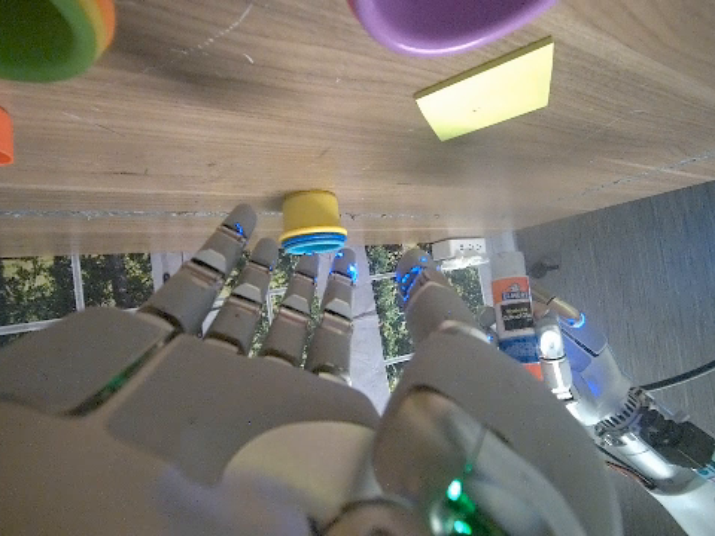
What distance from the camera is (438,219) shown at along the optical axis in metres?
0.648

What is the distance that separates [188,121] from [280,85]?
70 millimetres

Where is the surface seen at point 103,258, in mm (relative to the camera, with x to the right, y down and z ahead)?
(-455, -16, 559)

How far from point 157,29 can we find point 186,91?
0.044m

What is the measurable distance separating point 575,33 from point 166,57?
0.714 ft

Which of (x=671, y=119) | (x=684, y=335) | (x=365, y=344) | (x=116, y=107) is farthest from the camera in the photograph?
(x=684, y=335)

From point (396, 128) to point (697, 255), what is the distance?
1.994 metres

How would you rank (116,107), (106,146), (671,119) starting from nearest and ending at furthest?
(116,107), (106,146), (671,119)

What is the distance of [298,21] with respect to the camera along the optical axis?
0.155 m

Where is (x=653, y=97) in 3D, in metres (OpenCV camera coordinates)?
(0.232, -0.124, 0.290)

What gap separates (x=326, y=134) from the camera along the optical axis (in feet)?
0.862

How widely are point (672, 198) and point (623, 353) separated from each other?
2.400 feet

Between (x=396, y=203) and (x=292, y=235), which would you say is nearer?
(x=292, y=235)

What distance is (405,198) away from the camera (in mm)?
477

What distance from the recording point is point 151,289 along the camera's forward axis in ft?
1.930

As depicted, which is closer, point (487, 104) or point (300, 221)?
point (487, 104)

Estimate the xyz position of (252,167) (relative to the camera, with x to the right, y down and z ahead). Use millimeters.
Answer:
(-97, -84, 299)

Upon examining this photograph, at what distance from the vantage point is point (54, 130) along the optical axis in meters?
0.201

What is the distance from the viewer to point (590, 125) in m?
0.324

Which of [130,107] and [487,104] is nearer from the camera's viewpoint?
[130,107]

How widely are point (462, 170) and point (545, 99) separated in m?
0.140

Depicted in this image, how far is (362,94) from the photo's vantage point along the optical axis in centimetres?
21.9

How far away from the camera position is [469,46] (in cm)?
11.2
